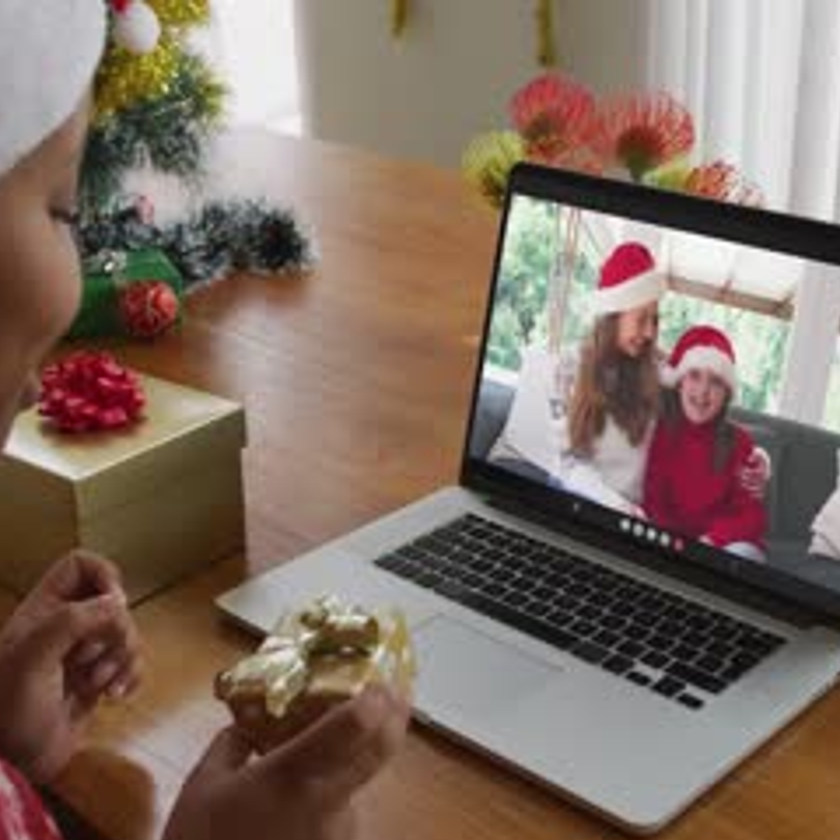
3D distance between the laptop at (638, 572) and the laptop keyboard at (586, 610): 6 centimetres
